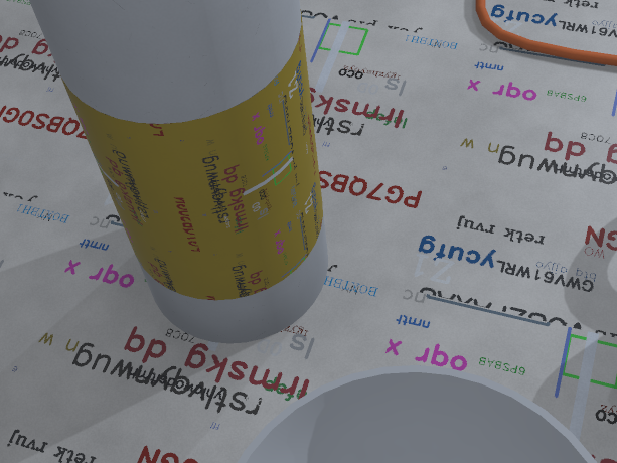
If I'm looking through this camera, how far away is the surface at (32, 81)?
A) 49.0 inches
B) 32.6 inches
C) 73.7 inches
D) 21.6 inches
-> D
How far away from the viewer does the surface at (149, 192) sit?
A) 7.6 inches
B) 13.9 inches
-> B
Is the surface at (148, 16) out past 5.3 inches from the camera?
A) No
B) Yes
-> B
Which has the larger distance to the camera, the surface at (406, 40) or the surface at (178, 288)?
A) the surface at (406, 40)
B) the surface at (178, 288)
-> A
Compute the depth of the surface at (135, 269) in camera coordinates.
A) 29.4 inches
B) 18.6 inches
-> B
How far off is the surface at (407, 52) from whoever took this picture?
A) 137.4 inches
B) 21.2 inches
C) 39.5 inches
D) 73.7 inches
-> B
